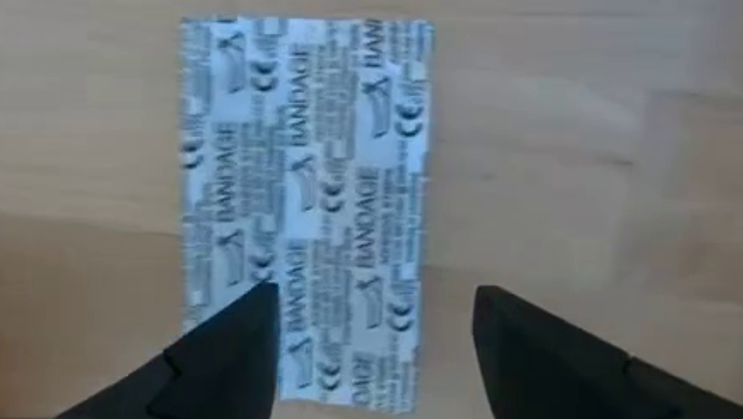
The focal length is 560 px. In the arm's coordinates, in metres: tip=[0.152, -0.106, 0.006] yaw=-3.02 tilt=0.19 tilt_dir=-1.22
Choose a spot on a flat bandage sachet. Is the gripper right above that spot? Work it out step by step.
Flat bandage sachet: pixel (304, 211)
Spot straight below the gripper: (378, 280)
Gap right in the image ≈ -0.017 m
Gap up in the image ≈ 0.016 m
Image right, in the arm's axes = (cos(yaw), sin(yaw)) = (cos(-3.02), sin(-3.02)) = (-0.993, -0.121)
Image up, in the arm's axes = (-sin(yaw), cos(yaw)) = (0.121, -0.993)
Move = gap right · image right + gap up · image up = -0.017 · (-0.993, -0.121) + 0.016 · (0.121, -0.993) = (0.019, -0.014) m
Goal = tip + move = (0.152, -0.106) + (0.019, -0.014) = (0.171, -0.120) m
Length of the move = √(0.019² + (-0.014)²) = 0.024 m
Lined up (within 0.02 m)? 0.024 ≥ 0.02, so no
